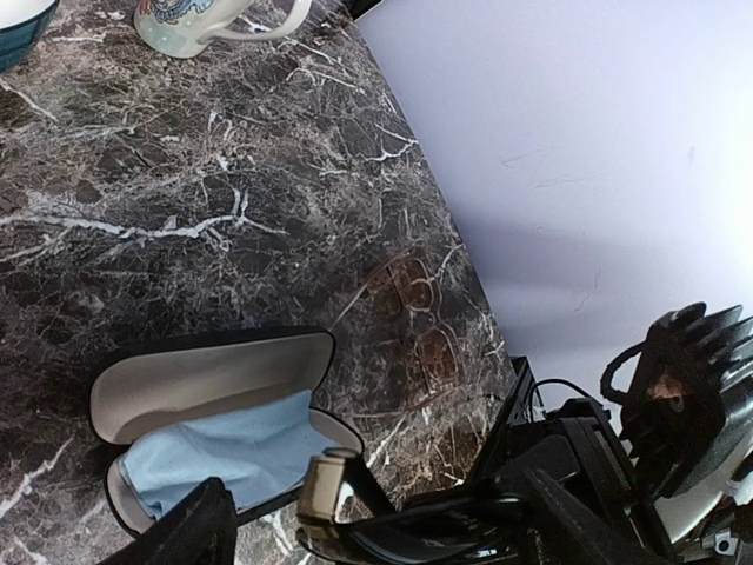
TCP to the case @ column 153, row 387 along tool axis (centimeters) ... 7.7
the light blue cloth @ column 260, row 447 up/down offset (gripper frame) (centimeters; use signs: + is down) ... 9.1
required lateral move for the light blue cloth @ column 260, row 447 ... left
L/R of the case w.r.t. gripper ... left
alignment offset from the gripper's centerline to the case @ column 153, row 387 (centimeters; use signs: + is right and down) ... (-10.8, 3.1)
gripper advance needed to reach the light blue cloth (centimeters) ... 10.0
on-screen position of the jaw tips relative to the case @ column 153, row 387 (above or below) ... below
